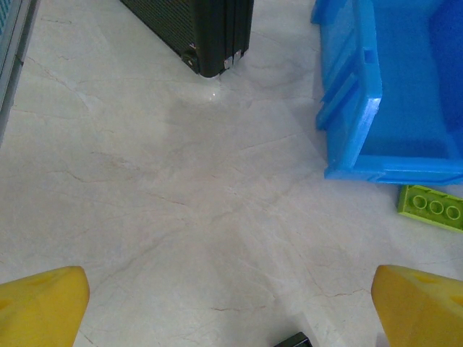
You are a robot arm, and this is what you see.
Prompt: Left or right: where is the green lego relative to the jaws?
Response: right

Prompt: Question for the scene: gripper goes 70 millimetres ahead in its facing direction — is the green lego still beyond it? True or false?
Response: true

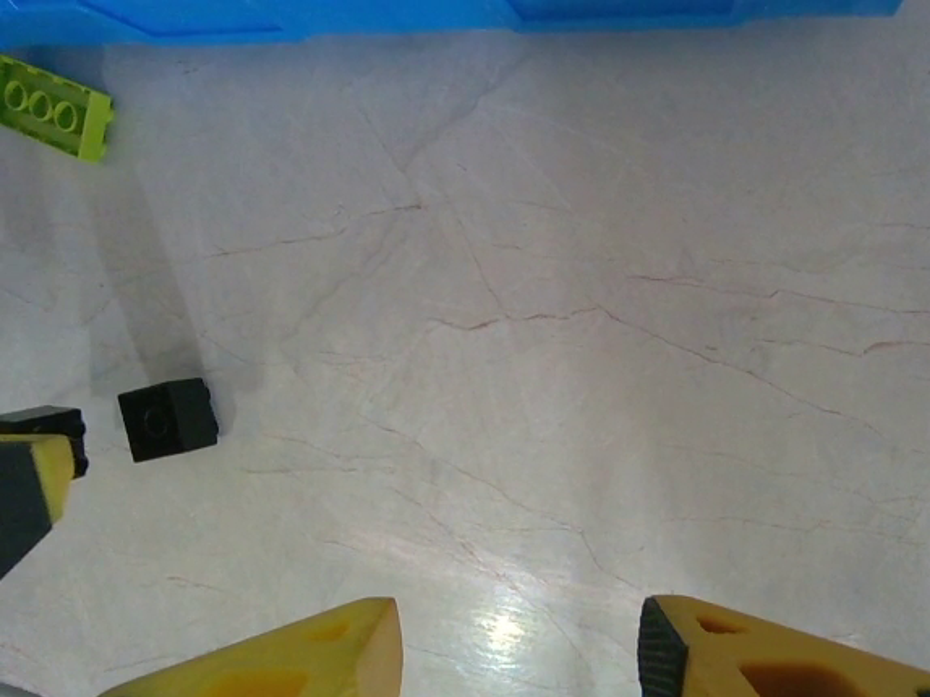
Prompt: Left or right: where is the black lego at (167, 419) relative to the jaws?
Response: left

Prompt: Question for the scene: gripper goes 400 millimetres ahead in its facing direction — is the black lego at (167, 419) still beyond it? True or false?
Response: false

